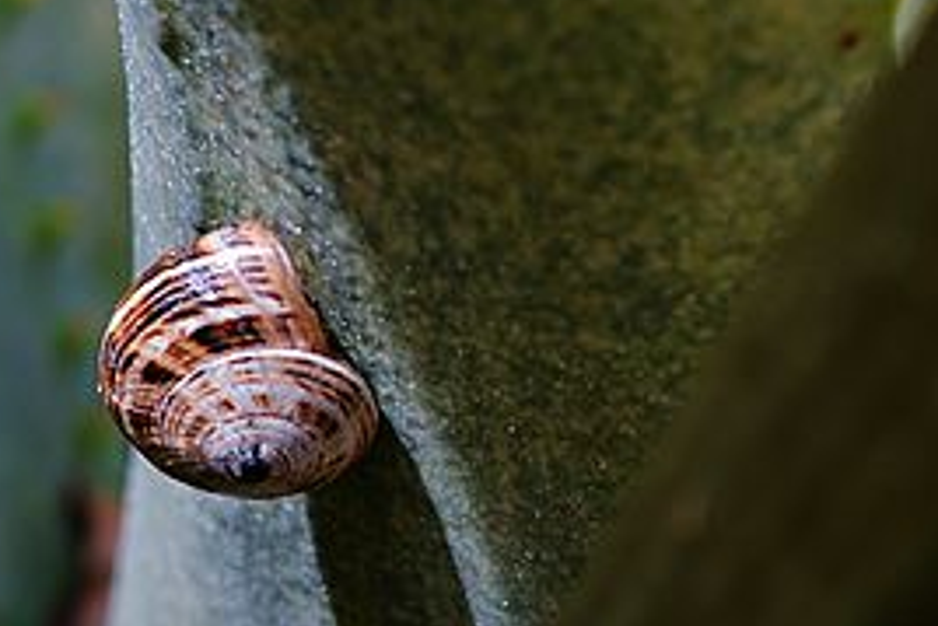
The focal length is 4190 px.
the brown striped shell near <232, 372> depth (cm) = 26.8
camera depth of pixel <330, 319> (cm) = 27.1
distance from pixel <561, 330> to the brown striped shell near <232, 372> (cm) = 2.3
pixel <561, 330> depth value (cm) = 26.0
